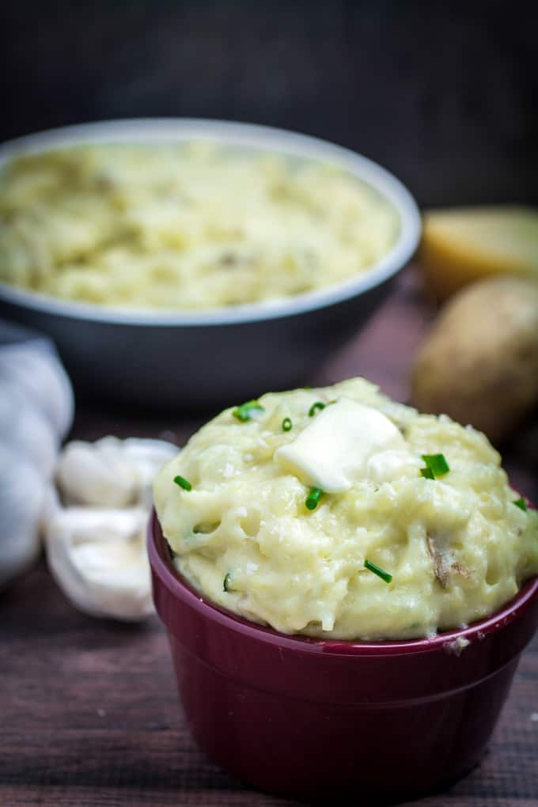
Input: I want to know how far the melting butter at 345,448 is from the camera. Roughly is fine.
Output: 31 centimetres.
Input: is the garlic clove at 111,470 further away than 20 centimetres from cam
Output: Yes.
Input: how far between the garlic clove at 111,470 and the point at 370,515
Roughly is fine.
Output: 10 centimetres.
Input: Looking at this photo, what's the depth of the point at 318,489? Roughly is fine.
Output: 31 centimetres.
Input: Tell me the distance between the point at 134,424 and the melting butter at 345,448. Roughly is fine.
Output: 15 centimetres.
Input: What distance is the point at 370,515 from the camera at? Roughly is fine.
Output: 31 centimetres.
